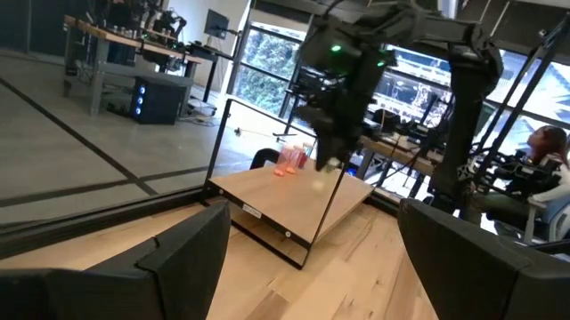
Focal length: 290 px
**Quick one: depth of the surface at [476, 105]? Reply in plain English.**
The surface at [476, 105] sits about 57 centimeters away.

**Quick one: depth of the surface at [268, 193]? Reply in plain English.**
The surface at [268, 193] sits about 51 centimeters away.

**Quick one: depth of the surface at [533, 36]? Reply in plain English.**
The surface at [533, 36] sits about 311 centimeters away.

